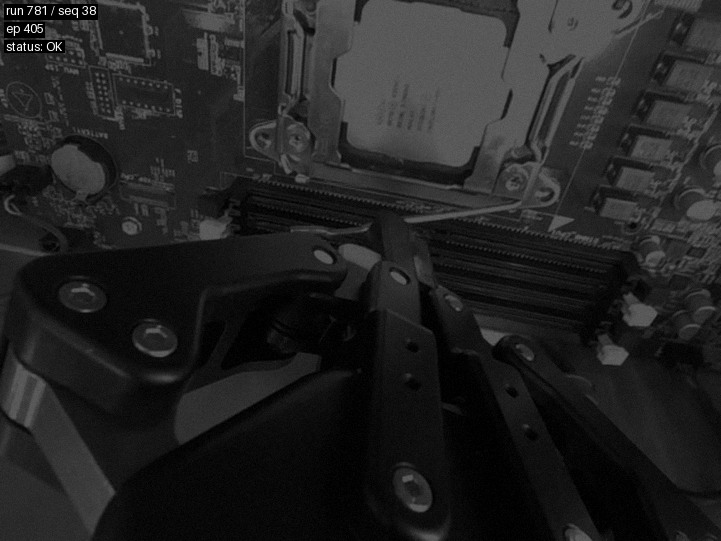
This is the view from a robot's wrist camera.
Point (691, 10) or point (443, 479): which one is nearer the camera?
Point (443, 479) is the nearer one.
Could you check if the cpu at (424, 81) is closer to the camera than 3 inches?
No
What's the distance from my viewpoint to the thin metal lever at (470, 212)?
Somewhere near 6.8 inches.
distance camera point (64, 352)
The depth is 2.6 inches.
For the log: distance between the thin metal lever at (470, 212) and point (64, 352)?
Approximately 5.4 inches.
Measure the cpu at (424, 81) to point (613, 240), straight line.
It comes to 3.5 inches.
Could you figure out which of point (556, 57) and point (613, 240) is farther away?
Point (613, 240) is farther.
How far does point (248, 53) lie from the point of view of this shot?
About 6.0 inches.
